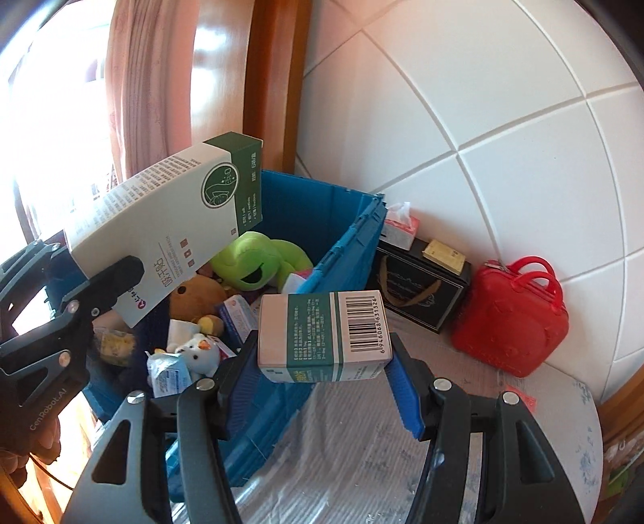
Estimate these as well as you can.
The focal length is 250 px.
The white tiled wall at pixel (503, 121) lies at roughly 14 inches from the camera.
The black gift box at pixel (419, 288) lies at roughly 22 inches from the camera.
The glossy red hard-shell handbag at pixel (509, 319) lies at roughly 17 inches from the camera.
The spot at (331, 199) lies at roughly 22 inches from the camera.
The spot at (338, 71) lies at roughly 20 inches from the camera.
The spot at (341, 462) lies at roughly 14 inches from the camera.
